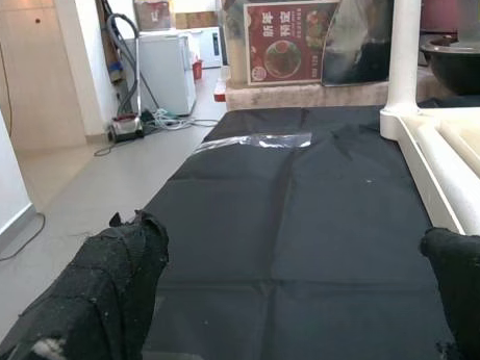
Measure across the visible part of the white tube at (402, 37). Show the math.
Actual span ≈ 3.5 cm
Edges: (392, 36), (419, 39)
Span in pixels = √((419 − 392)² + (39 − 36)²) = 27 px
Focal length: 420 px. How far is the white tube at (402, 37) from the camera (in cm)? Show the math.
Depth = focal length × actual span ÷ span in pixels = 420 × 3.5 ÷ 27 = 54.4 cm
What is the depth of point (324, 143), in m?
0.57
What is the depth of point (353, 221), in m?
0.36
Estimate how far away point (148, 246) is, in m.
0.09
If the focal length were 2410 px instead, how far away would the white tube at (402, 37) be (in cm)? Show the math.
Depth = focal length × actual span ÷ span in pixels = 2410 × 3.5 ÷ 27 = 312.4 cm
